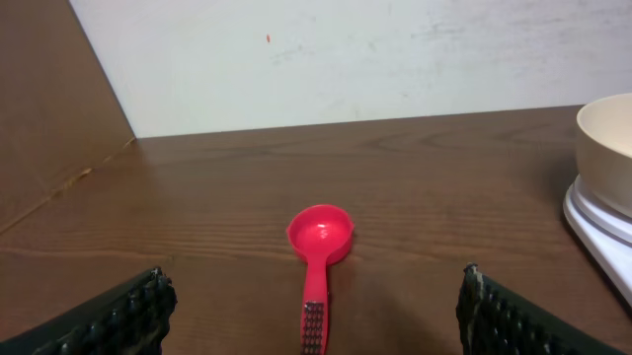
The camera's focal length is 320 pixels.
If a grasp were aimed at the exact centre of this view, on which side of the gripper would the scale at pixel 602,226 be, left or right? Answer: right
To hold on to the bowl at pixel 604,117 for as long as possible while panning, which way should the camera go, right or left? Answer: right
